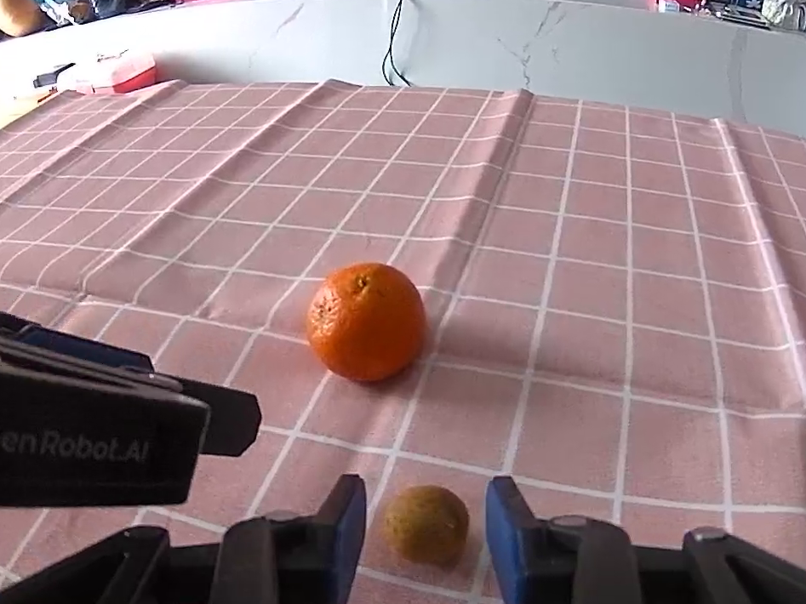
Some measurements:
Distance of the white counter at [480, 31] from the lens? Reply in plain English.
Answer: Measured from the camera, the white counter at [480, 31] is 151.2 centimeters away.
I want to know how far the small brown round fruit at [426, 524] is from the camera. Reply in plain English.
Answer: In this image, the depth of the small brown round fruit at [426, 524] is roughly 17.3 centimeters.
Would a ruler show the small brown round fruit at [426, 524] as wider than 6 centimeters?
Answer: No
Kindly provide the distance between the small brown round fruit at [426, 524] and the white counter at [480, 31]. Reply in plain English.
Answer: Between the small brown round fruit at [426, 524] and the white counter at [480, 31], the distance is 159.1 centimeters.
